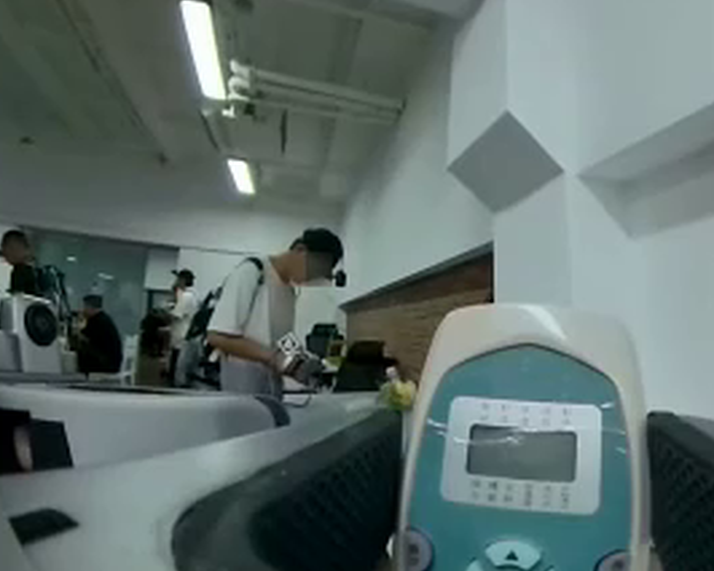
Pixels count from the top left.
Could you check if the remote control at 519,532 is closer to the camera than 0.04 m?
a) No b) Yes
a) No
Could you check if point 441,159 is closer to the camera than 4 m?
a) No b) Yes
b) Yes
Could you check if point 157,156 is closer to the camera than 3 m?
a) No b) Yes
a) No
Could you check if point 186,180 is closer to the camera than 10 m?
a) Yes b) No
a) Yes
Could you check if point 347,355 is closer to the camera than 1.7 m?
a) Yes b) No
b) No
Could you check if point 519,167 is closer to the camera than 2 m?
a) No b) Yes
b) Yes
